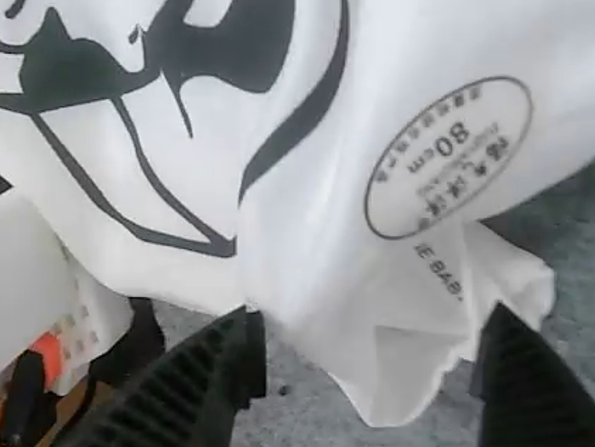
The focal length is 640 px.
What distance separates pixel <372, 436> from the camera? 8.2 in.
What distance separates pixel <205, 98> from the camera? 6.8 in.
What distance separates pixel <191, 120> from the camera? 7.0 in.
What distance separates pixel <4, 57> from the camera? 7.6 in.
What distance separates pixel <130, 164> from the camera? 7.6 in.
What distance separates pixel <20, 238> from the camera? 7.8 in.
